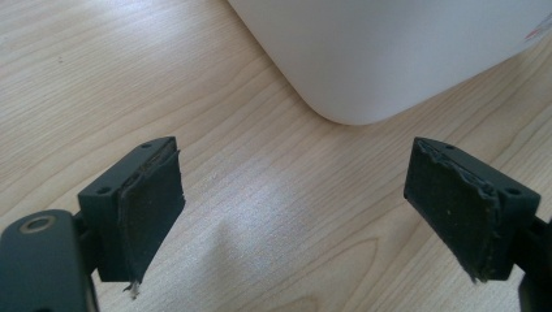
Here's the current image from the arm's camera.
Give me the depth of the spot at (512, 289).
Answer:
Around 119 mm.
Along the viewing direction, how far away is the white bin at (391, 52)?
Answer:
Around 107 mm.
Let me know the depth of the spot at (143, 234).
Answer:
Around 77 mm.
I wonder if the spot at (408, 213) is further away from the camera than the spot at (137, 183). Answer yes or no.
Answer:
Yes.
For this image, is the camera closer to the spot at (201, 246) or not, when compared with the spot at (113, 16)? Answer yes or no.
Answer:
Yes.
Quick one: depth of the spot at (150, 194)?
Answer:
Around 80 mm.
